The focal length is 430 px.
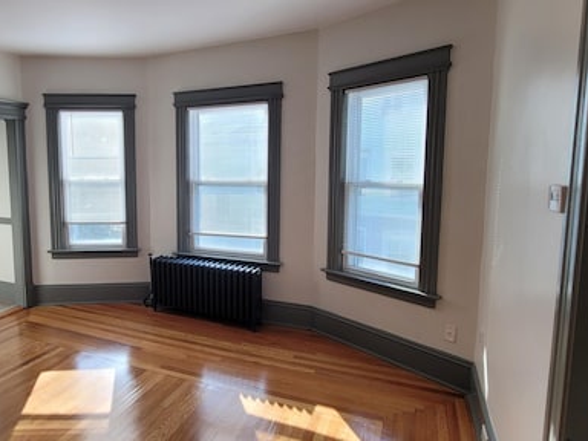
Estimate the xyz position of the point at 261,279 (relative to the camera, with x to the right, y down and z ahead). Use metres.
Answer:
(-0.32, 0.54, 3.94)

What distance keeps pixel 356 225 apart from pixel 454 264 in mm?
807

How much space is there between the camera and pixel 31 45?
3.60 m

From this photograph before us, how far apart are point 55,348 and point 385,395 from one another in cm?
260

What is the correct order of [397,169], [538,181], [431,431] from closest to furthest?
[538,181] < [431,431] < [397,169]

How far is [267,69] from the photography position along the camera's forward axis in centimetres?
383

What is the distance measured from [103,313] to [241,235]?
167 centimetres

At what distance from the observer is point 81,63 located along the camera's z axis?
161 inches

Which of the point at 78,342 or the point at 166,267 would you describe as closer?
the point at 78,342

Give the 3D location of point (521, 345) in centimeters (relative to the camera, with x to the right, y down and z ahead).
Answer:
(86, 48, 184)

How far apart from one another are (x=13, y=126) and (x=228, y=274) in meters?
2.67

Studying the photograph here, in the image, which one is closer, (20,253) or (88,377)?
(88,377)

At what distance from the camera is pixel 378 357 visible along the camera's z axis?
3.50 meters

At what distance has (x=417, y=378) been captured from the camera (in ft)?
10.5

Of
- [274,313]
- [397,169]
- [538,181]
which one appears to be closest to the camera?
[538,181]

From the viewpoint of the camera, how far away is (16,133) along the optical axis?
393 cm

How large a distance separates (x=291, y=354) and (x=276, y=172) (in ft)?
5.16

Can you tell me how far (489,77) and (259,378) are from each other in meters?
2.44

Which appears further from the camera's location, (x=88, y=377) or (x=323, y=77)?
(x=323, y=77)

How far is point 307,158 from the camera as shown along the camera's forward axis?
12.5 ft

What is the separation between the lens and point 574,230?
4.14 feet

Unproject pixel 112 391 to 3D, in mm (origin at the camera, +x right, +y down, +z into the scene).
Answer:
(-1224, 1156, 2718)

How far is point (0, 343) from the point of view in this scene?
3.32 m
